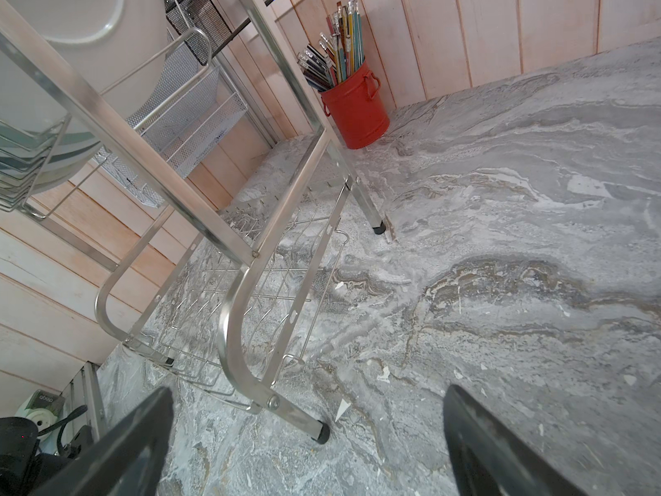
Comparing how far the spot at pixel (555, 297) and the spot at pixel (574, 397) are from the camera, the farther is the spot at pixel (555, 297).
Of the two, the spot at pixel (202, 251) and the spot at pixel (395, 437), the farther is the spot at pixel (202, 251).
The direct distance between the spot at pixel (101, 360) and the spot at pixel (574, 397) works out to 83.5 cm.
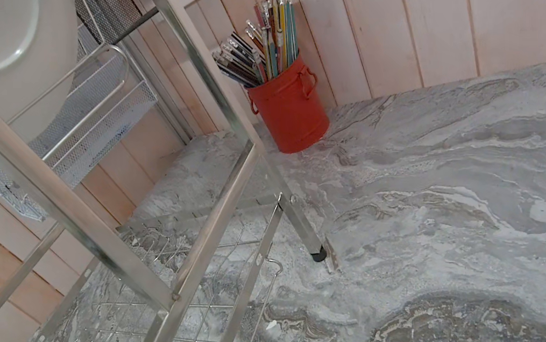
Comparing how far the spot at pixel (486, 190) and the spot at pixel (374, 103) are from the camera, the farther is the spot at pixel (374, 103).
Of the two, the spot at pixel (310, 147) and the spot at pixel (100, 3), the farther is the spot at pixel (100, 3).
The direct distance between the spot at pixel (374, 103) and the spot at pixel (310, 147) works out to 11.2 cm.
